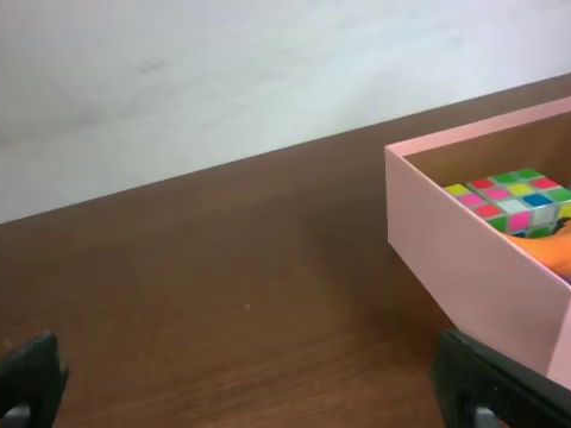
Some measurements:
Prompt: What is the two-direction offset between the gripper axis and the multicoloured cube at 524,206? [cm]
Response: right by 20.7 cm, down by 4.9 cm

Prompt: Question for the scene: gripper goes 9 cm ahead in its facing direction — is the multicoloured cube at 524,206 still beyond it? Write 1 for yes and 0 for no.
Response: 1

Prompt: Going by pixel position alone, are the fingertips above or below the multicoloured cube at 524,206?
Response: below

